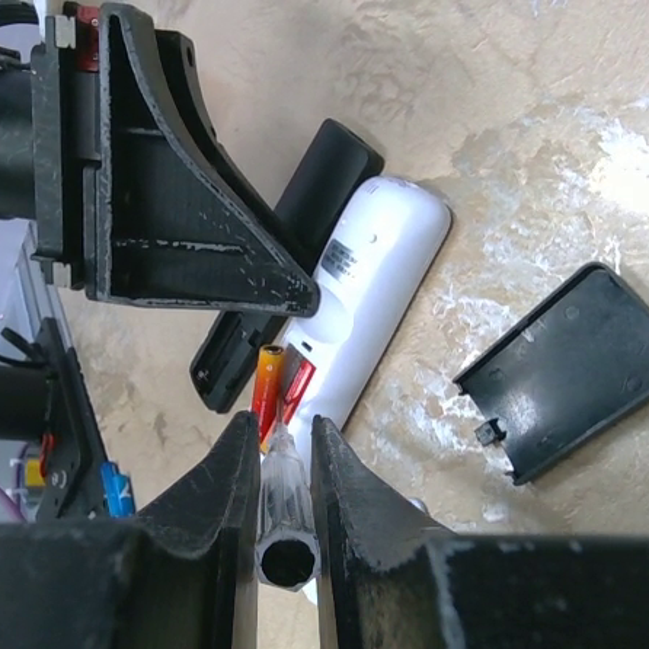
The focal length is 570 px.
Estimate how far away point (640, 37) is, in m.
0.16
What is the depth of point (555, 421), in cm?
15.9
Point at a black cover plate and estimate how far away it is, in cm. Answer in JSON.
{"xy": [592, 355], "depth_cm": 15.3}
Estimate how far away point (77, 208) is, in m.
0.20
